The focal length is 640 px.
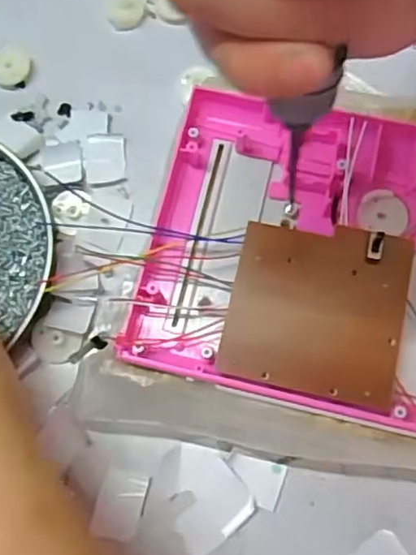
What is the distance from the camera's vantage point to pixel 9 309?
30.5 centimetres

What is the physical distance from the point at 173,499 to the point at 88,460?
0.141ft

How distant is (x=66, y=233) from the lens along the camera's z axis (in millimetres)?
316

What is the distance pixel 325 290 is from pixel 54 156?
0.521 feet

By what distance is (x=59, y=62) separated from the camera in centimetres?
35.3

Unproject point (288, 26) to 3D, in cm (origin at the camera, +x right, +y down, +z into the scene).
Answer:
(1.7, -5.4, 13.4)

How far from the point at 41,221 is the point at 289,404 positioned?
0.146 metres

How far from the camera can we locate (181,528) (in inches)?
11.16

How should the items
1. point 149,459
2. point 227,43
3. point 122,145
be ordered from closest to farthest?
point 227,43 < point 149,459 < point 122,145

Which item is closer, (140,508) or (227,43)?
(227,43)

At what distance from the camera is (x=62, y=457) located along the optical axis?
295 mm

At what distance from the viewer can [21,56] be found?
35.3 centimetres

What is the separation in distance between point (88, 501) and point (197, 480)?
50mm

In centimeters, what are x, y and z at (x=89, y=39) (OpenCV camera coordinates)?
(-6.7, -13.5, 35.4)

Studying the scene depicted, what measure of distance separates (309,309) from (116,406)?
0.093 meters

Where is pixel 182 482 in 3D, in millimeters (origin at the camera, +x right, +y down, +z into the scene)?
(-12, 92, 290)

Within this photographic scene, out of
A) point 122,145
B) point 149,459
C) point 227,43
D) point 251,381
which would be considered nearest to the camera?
point 227,43

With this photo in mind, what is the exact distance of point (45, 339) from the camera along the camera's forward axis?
0.996 feet

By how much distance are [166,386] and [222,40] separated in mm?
158

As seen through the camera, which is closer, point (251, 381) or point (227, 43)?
point (227, 43)

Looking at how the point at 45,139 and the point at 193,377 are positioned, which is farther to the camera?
the point at 45,139

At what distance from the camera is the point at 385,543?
0.918ft

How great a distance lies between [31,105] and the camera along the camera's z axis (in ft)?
1.133
